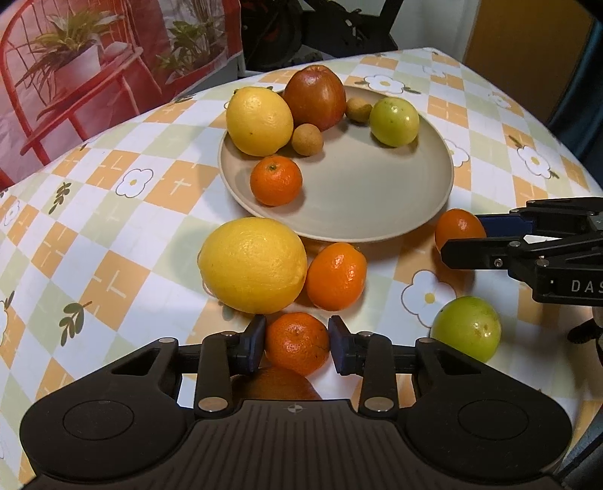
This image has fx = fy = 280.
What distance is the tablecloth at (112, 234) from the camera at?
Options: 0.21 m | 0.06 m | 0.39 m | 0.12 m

0.21 m

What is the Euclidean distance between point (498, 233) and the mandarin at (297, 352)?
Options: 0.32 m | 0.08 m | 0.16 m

0.16 m

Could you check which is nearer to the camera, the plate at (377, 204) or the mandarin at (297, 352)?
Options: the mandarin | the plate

the mandarin

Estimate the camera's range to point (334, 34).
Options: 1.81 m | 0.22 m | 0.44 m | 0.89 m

0.89 m

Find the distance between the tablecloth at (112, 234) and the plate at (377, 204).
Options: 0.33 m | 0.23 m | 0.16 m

0.23 m

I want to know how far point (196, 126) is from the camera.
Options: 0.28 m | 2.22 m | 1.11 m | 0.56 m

0.28 m

